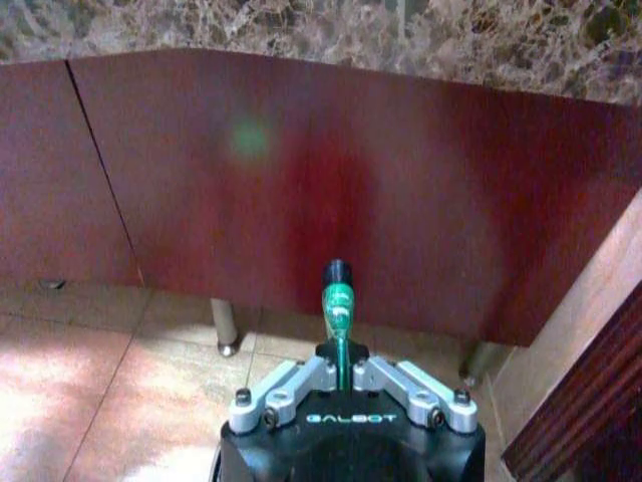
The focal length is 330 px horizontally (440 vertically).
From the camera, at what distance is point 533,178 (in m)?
0.459

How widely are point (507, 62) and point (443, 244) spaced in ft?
0.810

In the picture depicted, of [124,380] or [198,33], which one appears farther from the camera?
[124,380]

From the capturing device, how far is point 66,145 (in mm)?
475

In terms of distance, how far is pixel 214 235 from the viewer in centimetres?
55.8

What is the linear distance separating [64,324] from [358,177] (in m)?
0.781

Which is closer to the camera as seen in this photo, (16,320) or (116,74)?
(116,74)

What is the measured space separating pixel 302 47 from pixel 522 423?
0.692 metres

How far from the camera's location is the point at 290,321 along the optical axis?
0.875 meters

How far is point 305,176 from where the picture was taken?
1.586 feet

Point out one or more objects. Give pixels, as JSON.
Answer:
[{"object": "small dark green tube", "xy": [337, 302]}]

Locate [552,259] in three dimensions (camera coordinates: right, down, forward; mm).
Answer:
(374, 14, 535)

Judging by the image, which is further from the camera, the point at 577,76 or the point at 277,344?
the point at 277,344

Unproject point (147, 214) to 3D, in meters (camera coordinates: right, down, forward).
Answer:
(-0.295, -0.042, 0.540)

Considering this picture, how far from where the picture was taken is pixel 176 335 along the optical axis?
801 mm

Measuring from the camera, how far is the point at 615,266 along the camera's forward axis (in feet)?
1.618

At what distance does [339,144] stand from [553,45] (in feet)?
0.810

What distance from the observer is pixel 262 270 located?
23.58 inches
